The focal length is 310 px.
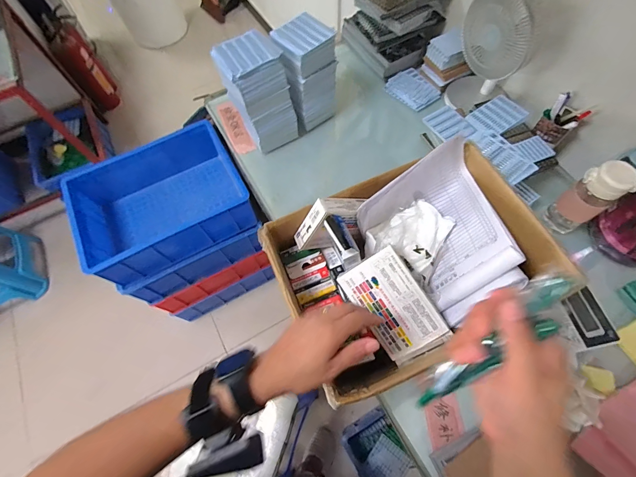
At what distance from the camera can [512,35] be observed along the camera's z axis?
2.199 feet

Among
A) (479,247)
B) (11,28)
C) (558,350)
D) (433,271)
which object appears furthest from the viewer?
(11,28)

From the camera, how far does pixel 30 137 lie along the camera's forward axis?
195.6 cm

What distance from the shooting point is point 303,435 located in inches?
45.39

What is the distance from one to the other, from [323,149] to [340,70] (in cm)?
43.5

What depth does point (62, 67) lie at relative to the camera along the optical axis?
1643 mm

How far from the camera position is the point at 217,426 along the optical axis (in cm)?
29.8

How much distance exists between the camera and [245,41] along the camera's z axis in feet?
2.23

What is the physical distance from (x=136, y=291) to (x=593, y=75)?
4.293ft

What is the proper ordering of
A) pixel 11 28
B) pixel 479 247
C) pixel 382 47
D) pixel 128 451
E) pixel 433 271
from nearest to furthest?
pixel 128 451, pixel 479 247, pixel 433 271, pixel 382 47, pixel 11 28

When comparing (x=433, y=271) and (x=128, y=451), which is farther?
(x=433, y=271)

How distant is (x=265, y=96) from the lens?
2.325 feet

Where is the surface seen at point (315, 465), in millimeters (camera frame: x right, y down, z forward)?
(-9, 811, 1105)

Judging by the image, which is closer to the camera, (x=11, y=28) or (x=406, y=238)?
(x=406, y=238)

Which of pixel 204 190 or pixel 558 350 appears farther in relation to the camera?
pixel 204 190

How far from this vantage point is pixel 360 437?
42.82 inches

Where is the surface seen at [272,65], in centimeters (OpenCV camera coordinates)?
(-9.8, -37.5, 67.0)

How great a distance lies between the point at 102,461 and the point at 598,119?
1.05 metres

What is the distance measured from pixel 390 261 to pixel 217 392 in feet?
0.88

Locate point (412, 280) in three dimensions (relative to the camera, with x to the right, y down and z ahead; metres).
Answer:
(0.132, 0.059, 0.433)

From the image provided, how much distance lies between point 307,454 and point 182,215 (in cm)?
96.1

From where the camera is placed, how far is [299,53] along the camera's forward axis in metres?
0.68

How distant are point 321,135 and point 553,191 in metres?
0.61
